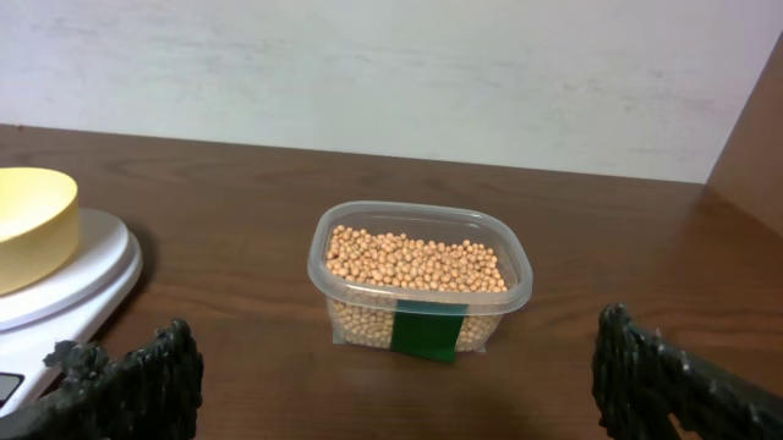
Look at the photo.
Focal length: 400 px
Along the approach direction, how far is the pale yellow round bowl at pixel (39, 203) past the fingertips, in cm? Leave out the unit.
21.5
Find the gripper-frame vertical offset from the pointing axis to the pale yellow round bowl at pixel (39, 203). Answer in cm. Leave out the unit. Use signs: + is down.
4.8
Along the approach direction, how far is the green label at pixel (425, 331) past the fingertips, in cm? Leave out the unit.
14.7
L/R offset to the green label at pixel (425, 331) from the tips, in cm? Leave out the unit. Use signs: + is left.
-2.5
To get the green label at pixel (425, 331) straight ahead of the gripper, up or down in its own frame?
down
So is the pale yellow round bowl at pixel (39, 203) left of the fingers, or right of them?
left
